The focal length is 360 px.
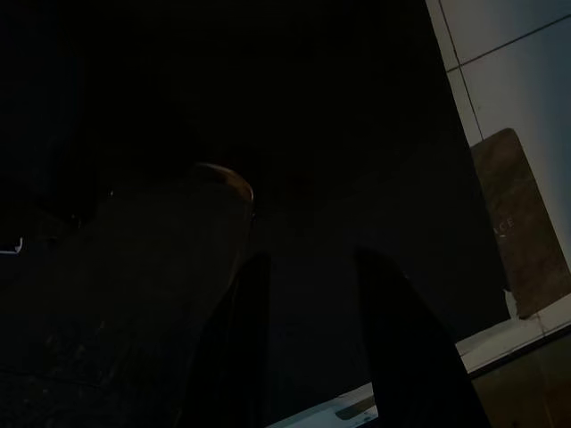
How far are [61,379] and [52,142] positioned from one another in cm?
58.1

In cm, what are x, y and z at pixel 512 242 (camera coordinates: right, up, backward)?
(52.9, -8.3, -81.2)

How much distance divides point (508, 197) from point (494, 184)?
0.05 metres

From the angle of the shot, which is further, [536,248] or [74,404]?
[536,248]

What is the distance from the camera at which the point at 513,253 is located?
0.82m

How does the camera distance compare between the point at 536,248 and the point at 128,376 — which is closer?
the point at 128,376

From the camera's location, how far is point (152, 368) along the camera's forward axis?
0.09m

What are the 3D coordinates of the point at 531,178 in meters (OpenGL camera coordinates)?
(0.561, 0.062, -0.796)

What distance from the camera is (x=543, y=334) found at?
0.88 m

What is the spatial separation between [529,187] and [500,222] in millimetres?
103

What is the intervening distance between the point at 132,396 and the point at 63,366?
0.02 m

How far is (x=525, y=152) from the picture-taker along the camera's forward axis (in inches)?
30.78

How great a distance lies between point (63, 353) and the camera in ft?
0.27

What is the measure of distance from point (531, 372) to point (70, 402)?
117.6 cm

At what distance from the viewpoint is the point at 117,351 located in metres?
0.09

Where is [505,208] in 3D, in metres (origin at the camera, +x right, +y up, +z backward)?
(0.501, -0.005, -0.795)

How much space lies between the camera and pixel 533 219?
814 millimetres

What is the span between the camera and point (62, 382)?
0.08m

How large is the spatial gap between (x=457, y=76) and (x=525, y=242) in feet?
1.38

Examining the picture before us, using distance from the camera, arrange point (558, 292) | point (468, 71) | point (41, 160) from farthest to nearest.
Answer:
point (558, 292), point (468, 71), point (41, 160)

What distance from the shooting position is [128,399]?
0.263ft

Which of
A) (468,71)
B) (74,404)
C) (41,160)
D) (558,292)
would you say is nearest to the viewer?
(74,404)
